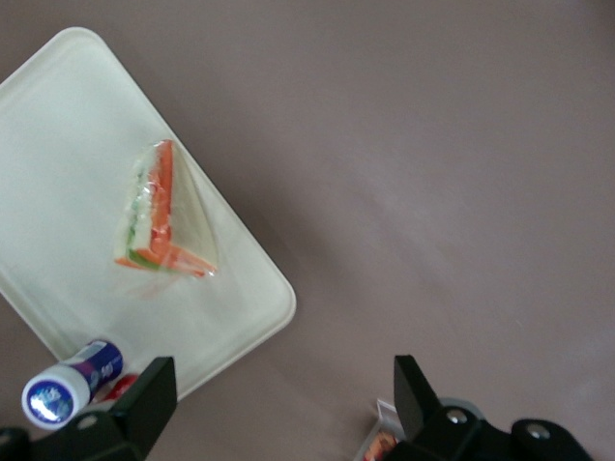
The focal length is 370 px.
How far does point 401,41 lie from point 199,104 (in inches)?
8.57

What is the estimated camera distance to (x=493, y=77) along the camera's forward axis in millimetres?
374

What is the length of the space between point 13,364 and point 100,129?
0.978 feet

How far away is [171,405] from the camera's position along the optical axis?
0.453 ft

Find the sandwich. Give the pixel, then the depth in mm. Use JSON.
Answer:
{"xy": [158, 212], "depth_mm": 327}

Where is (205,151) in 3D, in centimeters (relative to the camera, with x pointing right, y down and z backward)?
(-10.8, -8.4, -39.7)

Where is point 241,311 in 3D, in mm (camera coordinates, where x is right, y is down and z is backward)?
(-74, 91, -416)

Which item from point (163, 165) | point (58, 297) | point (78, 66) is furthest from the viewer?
point (58, 297)

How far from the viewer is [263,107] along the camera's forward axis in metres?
0.389

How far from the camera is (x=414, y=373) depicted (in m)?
0.122

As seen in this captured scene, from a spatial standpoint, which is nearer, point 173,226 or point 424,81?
point 173,226

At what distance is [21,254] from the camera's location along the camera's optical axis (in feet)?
1.377

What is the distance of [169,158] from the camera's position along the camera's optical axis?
37.2 cm

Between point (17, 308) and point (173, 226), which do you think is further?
point (17, 308)

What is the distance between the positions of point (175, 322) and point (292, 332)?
13.3cm

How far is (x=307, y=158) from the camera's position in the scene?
0.393 m

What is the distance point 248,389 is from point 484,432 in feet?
1.242

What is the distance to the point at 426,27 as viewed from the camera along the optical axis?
0.371 m
